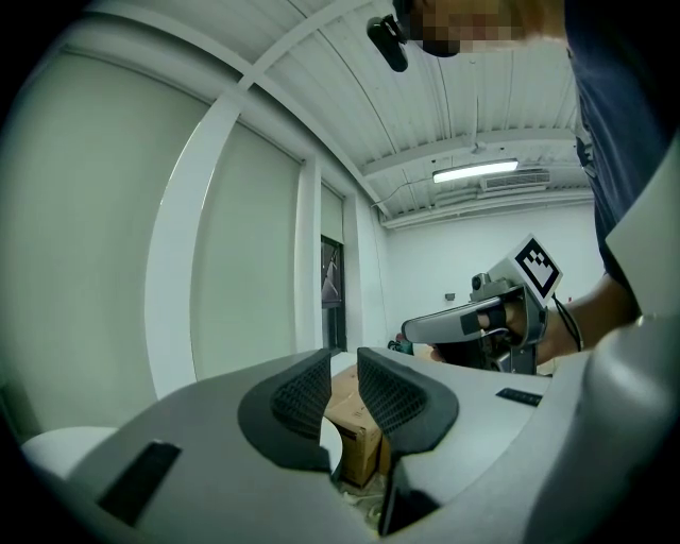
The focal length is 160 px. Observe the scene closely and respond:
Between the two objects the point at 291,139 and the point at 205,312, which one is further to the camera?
the point at 291,139

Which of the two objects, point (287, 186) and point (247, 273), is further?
point (287, 186)

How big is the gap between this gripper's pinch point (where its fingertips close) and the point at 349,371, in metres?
1.25

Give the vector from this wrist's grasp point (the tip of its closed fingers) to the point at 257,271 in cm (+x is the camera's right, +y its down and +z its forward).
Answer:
(-57.7, -5.7, 90.7)

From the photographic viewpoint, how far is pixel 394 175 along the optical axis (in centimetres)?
211.6

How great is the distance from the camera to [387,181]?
2.24 meters

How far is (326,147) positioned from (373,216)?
138.4 cm

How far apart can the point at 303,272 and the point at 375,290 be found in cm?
136.5

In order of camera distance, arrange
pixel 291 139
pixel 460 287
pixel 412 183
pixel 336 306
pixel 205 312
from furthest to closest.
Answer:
pixel 460 287 → pixel 412 183 → pixel 336 306 → pixel 291 139 → pixel 205 312

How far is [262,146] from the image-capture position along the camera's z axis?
106.3 cm

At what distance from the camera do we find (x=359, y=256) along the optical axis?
1.98 m

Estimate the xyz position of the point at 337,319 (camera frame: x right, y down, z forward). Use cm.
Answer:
(-5.3, 59.9, 198.3)

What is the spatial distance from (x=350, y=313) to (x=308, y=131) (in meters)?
2.10

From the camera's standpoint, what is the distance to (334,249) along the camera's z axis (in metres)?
2.10

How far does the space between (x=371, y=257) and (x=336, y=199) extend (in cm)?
96.1

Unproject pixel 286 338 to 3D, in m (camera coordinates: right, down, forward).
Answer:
(-0.426, 0.514, 1.152)

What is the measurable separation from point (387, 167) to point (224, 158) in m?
1.75

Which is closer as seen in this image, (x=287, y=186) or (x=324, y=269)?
(x=287, y=186)

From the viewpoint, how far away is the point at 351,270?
2005 mm

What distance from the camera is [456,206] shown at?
2288 mm

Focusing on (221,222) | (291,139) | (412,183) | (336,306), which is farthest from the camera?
(412,183)

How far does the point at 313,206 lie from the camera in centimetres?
130.4

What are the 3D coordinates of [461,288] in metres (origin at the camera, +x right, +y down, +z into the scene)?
(2.207, 0.302, 2.545)

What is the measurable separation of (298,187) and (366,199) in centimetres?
134.3

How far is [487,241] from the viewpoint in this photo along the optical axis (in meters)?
2.39

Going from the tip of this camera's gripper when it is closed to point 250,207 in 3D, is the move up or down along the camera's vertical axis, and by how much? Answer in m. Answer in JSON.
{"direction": "up", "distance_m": 0.503}

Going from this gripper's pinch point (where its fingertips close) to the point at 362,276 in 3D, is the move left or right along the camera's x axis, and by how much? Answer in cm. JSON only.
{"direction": "right", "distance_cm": 26.0}
